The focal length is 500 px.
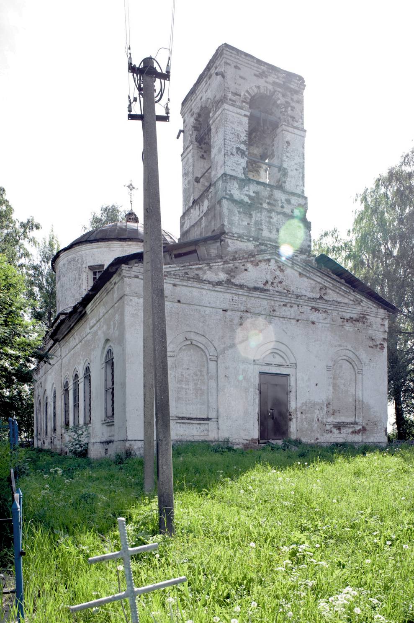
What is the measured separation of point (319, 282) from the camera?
53.0 ft

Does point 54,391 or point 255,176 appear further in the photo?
point 54,391

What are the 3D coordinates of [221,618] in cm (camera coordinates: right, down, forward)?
(11, 228, 370)

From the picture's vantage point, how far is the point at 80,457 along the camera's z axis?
15.2 m

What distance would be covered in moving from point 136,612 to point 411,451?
39.9ft

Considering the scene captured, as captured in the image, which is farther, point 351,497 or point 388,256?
point 388,256

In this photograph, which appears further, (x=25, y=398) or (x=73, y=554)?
(x=25, y=398)

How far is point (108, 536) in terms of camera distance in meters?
5.49

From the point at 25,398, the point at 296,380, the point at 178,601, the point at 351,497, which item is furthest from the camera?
the point at 25,398

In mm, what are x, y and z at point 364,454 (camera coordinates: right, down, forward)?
(4201, 3800, 13258)

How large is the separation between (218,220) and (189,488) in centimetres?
945

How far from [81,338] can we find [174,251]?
5467 mm

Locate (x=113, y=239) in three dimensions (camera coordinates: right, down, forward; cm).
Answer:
(-404, -312, 2145)

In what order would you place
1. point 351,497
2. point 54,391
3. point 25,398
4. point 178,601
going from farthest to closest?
point 54,391 > point 25,398 > point 351,497 > point 178,601

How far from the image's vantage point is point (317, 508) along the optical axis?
21.1 feet

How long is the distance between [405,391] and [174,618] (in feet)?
72.3

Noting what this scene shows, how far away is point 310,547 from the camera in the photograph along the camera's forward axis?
5.10m

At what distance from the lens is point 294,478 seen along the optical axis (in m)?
8.44

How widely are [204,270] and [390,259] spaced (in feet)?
42.4

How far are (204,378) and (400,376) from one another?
1212cm

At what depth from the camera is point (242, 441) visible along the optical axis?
45.3 ft

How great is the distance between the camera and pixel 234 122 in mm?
15539

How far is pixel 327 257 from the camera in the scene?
17.2m
